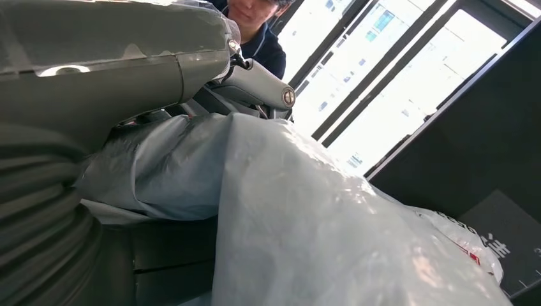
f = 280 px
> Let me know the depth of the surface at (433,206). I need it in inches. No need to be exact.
6
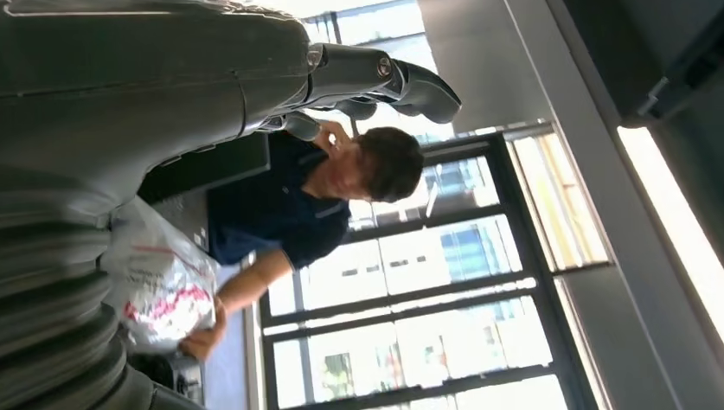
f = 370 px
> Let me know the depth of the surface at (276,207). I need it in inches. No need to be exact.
40
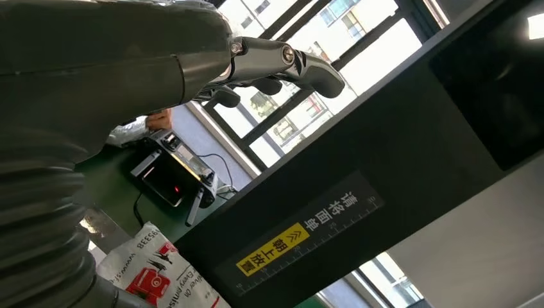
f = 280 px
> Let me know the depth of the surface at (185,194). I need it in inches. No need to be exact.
21
